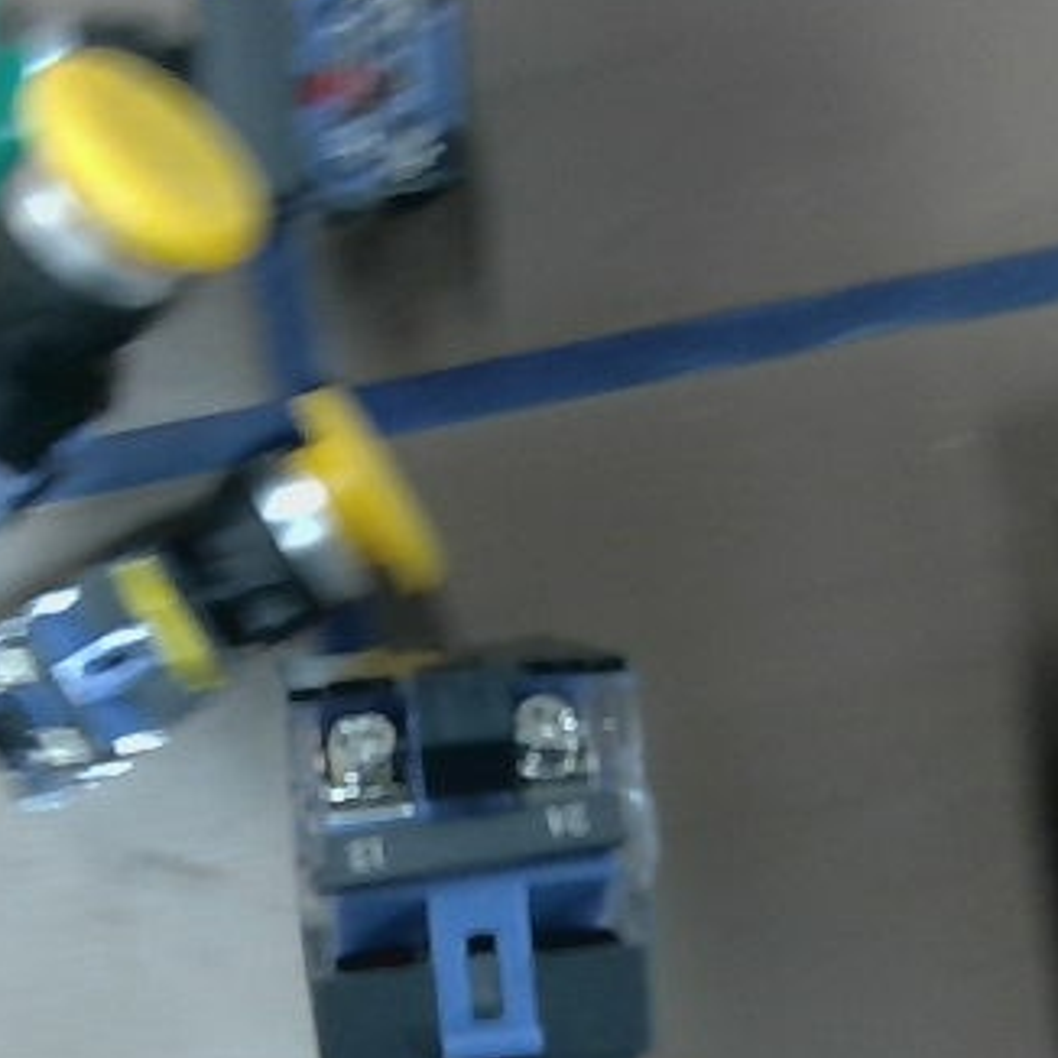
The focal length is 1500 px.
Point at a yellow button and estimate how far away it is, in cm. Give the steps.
Pixel: (167, 176)
Endpoints: (58, 62), (240, 261)
Apparent size = √((240 - 58)² + (261 - 62)²) = 270 px
True size ≈ 3.7 cm
Distance from the camera = focal length × true size / apparent size = 1500 × 3.7 / 270 = 20.6 cm
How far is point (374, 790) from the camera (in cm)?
13.1
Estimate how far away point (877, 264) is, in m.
0.272
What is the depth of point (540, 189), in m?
0.266
